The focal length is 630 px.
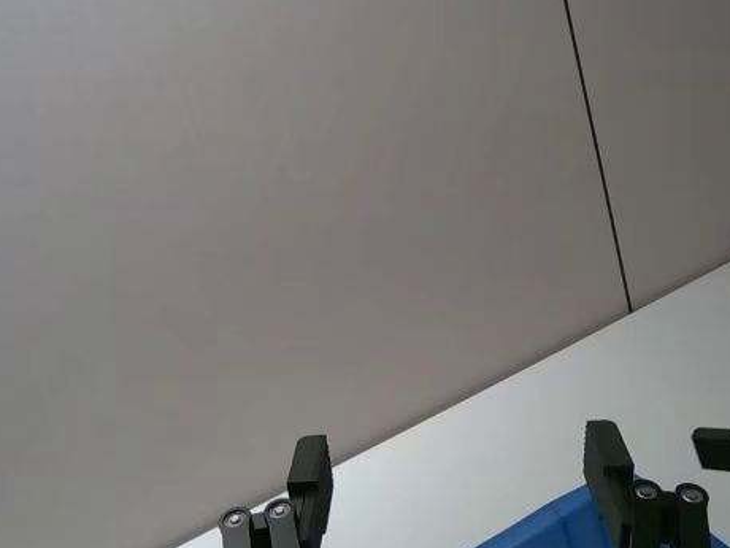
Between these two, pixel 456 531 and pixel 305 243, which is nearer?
pixel 456 531

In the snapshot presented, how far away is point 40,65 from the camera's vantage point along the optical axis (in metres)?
0.458

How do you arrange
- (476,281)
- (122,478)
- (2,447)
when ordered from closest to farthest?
1. (2,447)
2. (122,478)
3. (476,281)

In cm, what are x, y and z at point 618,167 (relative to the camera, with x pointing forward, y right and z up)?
(63.0, 26.5, 11.1)

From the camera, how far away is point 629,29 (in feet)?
1.958

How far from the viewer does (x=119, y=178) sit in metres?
0.492

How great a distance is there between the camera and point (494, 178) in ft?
1.932

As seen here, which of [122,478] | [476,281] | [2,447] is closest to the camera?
[2,447]

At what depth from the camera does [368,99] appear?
21.09 inches

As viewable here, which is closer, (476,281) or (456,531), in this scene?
(456,531)

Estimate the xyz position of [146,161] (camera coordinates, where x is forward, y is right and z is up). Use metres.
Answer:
(0.494, -0.167, 0.087)

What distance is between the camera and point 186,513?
56.9 centimetres

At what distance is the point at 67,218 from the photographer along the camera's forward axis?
0.487 meters

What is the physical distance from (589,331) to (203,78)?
0.462m

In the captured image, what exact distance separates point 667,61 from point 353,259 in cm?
39.3

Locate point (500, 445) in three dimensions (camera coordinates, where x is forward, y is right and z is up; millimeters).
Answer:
(545, 119, -149)

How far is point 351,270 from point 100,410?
0.232 metres

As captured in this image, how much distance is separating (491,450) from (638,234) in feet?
0.966

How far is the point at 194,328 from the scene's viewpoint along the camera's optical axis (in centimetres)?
53.5

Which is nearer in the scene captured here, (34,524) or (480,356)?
(34,524)

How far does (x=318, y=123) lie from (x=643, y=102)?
347mm

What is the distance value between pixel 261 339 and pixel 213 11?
26.9 cm

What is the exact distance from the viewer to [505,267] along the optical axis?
61.5 cm
